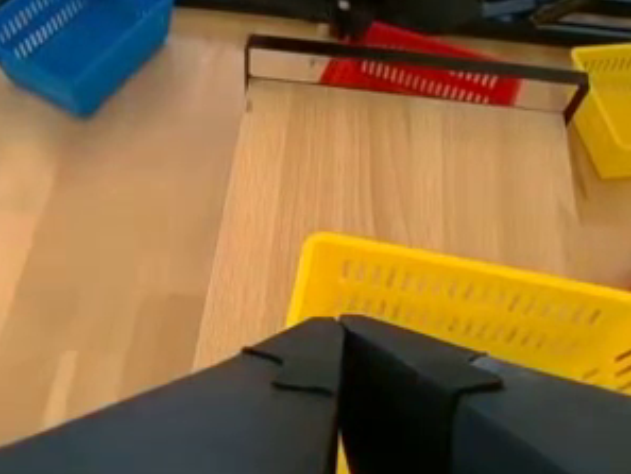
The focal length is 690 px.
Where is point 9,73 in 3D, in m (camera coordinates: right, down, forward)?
(-0.279, -0.149, 0.608)

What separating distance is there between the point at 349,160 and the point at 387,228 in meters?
0.053

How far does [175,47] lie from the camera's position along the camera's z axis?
0.673 meters

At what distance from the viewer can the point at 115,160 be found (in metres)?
0.586

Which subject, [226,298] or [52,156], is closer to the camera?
[226,298]

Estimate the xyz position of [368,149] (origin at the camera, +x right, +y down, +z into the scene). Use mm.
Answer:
(32, -54, 429)

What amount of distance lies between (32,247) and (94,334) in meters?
0.095

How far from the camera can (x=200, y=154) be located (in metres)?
0.598

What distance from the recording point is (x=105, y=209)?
55.6cm

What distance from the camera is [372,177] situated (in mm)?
418

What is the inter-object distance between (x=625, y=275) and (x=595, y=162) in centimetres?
11.1

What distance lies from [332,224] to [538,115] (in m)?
0.170

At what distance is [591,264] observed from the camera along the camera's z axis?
1.853ft

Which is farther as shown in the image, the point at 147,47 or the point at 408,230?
the point at 147,47

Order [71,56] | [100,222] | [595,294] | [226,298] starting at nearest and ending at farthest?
[595,294], [226,298], [100,222], [71,56]

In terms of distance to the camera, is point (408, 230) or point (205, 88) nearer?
point (408, 230)

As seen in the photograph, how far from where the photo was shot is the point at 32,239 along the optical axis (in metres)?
0.533

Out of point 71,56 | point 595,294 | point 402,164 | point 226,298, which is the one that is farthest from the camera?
point 71,56

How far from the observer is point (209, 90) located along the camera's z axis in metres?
0.644

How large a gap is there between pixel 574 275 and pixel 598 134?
0.862ft

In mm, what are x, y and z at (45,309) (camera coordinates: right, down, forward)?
(-201, 54, 499)

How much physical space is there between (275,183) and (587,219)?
314 millimetres

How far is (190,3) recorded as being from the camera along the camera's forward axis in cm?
70.5
